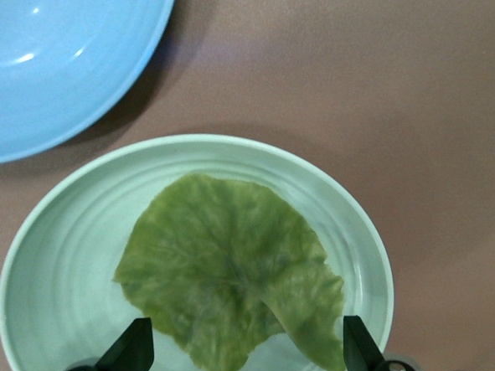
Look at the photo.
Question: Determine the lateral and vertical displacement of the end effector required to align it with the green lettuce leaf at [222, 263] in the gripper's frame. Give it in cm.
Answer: 1.4 cm to the left and 2.8 cm up.

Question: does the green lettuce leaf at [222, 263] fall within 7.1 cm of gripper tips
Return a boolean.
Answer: True

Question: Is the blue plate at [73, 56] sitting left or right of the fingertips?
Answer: Left.

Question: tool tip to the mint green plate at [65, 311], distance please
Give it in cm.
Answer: 10.1 cm.

